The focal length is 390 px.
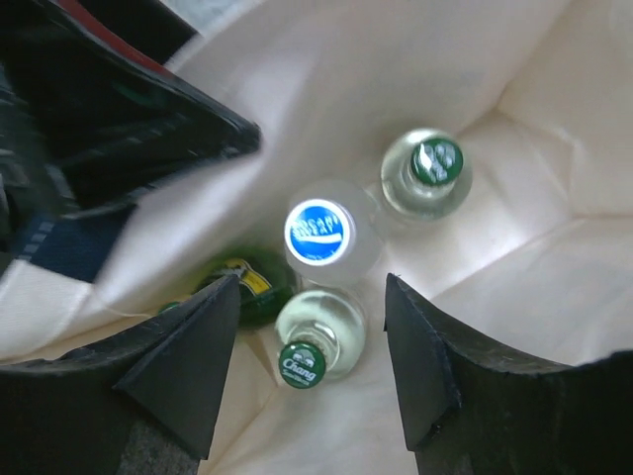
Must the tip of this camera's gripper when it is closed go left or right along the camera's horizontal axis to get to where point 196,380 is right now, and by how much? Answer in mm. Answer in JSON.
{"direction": "left", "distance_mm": 28}

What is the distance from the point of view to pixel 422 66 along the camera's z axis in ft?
0.617

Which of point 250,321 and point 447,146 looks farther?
point 250,321

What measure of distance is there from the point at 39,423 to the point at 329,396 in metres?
0.229

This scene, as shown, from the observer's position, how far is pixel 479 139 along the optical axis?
1.169 ft

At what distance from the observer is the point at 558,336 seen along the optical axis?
0.690 feet

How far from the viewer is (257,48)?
0.132m

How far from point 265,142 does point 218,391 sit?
0.103 metres

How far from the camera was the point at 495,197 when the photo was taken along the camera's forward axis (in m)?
0.357

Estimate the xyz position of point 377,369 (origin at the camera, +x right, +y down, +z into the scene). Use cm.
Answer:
(3.9, 9.8, 28.3)

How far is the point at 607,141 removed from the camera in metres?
0.246

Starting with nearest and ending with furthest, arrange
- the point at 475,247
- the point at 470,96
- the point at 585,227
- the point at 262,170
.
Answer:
1. the point at 262,170
2. the point at 470,96
3. the point at 585,227
4. the point at 475,247

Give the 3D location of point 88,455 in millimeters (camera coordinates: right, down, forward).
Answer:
(-37, 35, 61)

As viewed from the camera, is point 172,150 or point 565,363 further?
point 565,363

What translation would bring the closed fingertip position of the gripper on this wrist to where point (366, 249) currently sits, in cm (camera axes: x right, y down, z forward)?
(2.8, -1.1, 5.9)

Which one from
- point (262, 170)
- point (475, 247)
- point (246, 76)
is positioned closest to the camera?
point (246, 76)

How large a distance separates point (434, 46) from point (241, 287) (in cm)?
18.4

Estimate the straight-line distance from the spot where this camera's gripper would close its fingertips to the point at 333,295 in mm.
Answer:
128

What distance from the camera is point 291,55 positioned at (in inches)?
5.45

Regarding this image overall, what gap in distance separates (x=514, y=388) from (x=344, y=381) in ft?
0.805

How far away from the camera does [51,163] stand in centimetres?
12.2

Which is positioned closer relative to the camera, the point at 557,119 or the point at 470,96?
the point at 470,96

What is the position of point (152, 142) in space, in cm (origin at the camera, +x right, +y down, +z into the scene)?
(-6.1, -3.3, 13.9)

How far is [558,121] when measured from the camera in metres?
0.285

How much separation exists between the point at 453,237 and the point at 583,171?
0.115m

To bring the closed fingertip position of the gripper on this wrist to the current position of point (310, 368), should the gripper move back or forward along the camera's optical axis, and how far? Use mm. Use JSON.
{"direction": "forward", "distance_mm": 64}

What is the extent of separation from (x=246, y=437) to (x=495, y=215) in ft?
0.911
